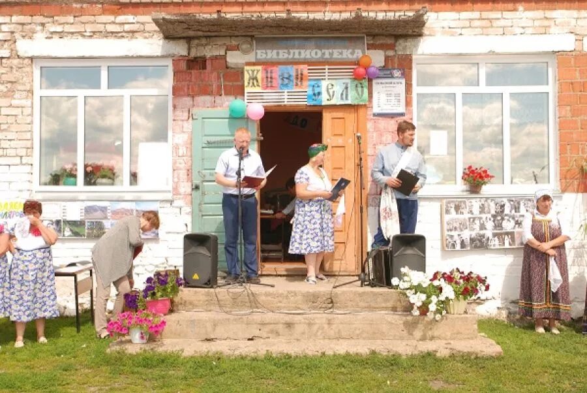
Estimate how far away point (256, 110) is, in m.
7.83
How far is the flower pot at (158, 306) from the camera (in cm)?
647.3
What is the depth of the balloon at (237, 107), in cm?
786.3
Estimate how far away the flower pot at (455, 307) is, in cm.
643.4
